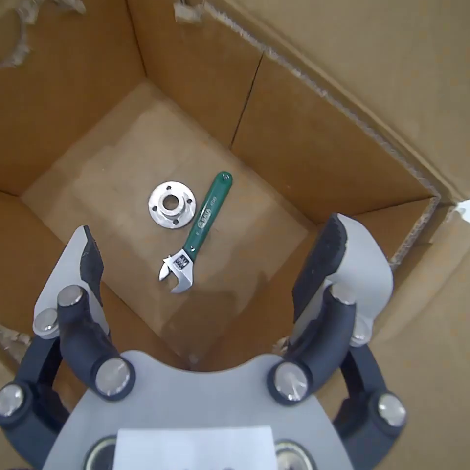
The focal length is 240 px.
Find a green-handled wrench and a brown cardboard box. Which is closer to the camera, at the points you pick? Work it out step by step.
Green-handled wrench: pixel (197, 231), depth ≈ 27.7 cm
Brown cardboard box: pixel (319, 139), depth ≈ 16.7 cm
Compare the depths: 16.7 < 27.7
Answer: brown cardboard box
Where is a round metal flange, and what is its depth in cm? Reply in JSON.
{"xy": [171, 204], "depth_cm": 28.7}
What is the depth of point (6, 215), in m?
0.228
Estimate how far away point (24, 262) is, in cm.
19.1
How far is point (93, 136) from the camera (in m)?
0.296
